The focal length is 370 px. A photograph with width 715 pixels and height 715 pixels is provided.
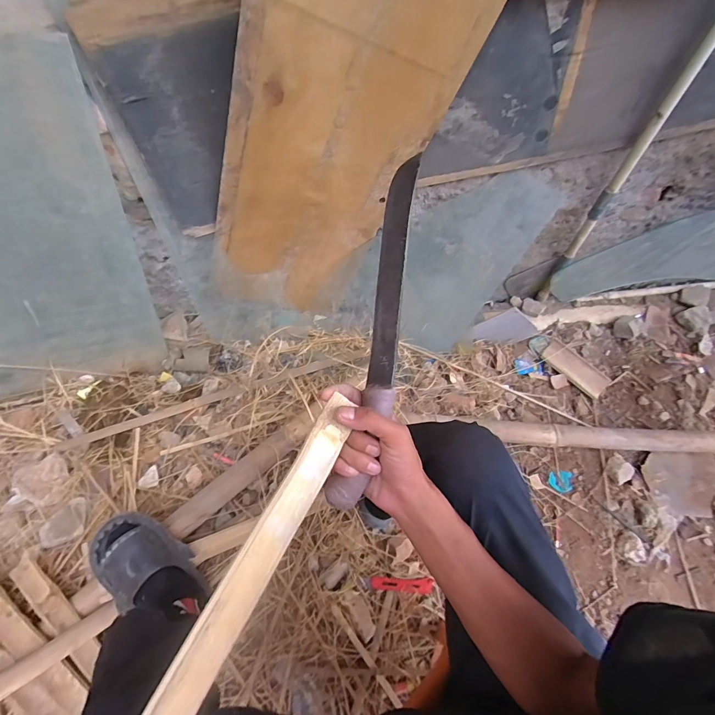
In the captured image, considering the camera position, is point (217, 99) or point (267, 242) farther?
point (267, 242)

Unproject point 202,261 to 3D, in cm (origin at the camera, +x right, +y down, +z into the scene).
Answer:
(-41.7, -26.0, 99.1)

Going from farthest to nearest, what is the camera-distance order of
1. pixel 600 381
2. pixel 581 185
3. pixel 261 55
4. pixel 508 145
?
pixel 600 381, pixel 581 185, pixel 508 145, pixel 261 55

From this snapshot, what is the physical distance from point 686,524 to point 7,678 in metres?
1.432

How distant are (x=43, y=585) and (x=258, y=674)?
46.0cm

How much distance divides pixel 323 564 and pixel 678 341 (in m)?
1.261

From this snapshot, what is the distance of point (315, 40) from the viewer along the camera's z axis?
0.602 m

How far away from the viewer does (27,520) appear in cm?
83.0

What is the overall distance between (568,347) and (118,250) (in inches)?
49.49

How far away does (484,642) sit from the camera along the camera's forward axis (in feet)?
1.214

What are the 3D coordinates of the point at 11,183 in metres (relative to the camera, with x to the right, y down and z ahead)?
(-0.678, -0.340, 0.720)

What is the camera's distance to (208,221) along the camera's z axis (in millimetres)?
890

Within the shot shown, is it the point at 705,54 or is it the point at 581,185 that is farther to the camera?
the point at 581,185

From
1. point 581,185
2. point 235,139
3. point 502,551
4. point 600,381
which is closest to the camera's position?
point 502,551

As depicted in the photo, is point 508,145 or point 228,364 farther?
point 228,364

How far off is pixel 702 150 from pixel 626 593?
1.023 m

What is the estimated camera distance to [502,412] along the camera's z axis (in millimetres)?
1062

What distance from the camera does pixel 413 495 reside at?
361mm

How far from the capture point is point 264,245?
3.198 ft

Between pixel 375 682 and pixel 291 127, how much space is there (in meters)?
1.088

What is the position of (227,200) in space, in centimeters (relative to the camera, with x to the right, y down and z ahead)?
(-28.8, -34.9, 81.6)

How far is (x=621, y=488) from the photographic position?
0.931 m

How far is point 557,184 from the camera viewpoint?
896 mm
